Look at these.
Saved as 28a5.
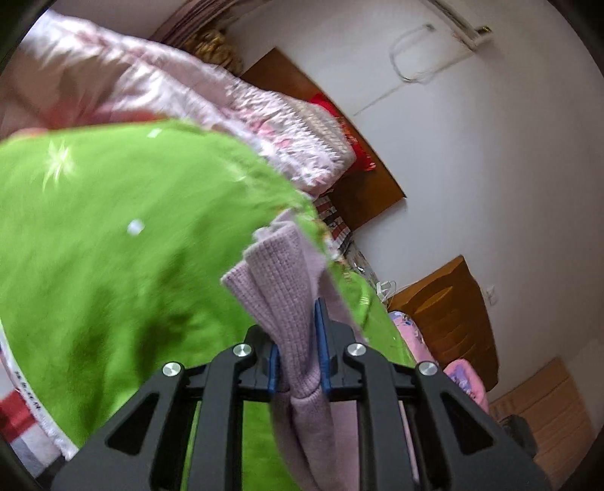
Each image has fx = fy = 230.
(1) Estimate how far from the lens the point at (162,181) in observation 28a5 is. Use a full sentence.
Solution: In camera coordinates, the point at (162,181) in observation 28a5 has a depth of 0.163m.
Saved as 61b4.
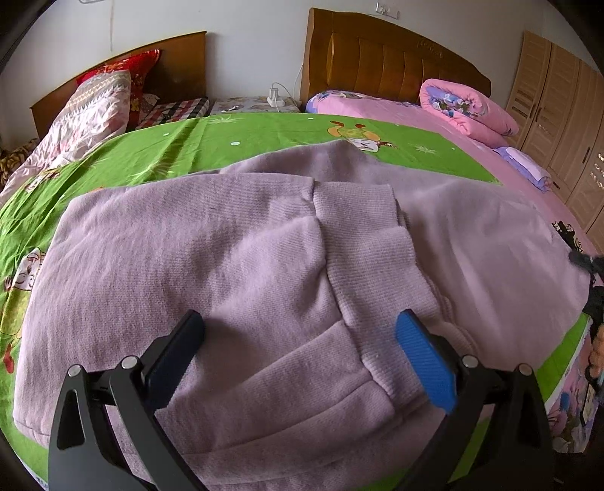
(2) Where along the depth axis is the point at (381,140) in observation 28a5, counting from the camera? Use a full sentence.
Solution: The estimated depth of the point at (381,140) in observation 28a5 from the camera is 1.405m.
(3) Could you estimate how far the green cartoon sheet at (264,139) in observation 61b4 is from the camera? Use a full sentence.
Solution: The green cartoon sheet at (264,139) in observation 61b4 has a depth from the camera of 0.309m.
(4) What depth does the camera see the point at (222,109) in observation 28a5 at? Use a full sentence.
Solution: Seen from the camera, the point at (222,109) in observation 28a5 lies at a depth of 0.800m.
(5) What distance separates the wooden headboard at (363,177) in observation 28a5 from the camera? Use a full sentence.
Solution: Relative to the camera, the wooden headboard at (363,177) in observation 28a5 sits at a depth of 1.477m.
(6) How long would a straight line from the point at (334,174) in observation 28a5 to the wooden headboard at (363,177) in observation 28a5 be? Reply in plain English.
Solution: Straight-line distance, the point at (334,174) in observation 28a5 to the wooden headboard at (363,177) in observation 28a5: 0.489m.
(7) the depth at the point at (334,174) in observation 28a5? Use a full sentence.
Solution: The point at (334,174) in observation 28a5 lies at roughly 1.078m from the camera.
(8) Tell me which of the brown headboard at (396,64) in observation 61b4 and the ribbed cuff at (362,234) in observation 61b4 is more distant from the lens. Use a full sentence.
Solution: Depth comparison of the brown headboard at (396,64) in observation 61b4 and the ribbed cuff at (362,234) in observation 61b4: the farther is the brown headboard.
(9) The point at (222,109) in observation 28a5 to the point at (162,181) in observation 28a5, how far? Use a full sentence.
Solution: The estimated distance from the point at (162,181) in observation 28a5 to the point at (222,109) in observation 28a5 is 0.848m.
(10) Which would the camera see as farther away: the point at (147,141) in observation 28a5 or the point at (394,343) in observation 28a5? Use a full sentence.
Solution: Given the point at (147,141) in observation 28a5 and the point at (394,343) in observation 28a5, the farther one from the lens is the point at (394,343) in observation 28a5.
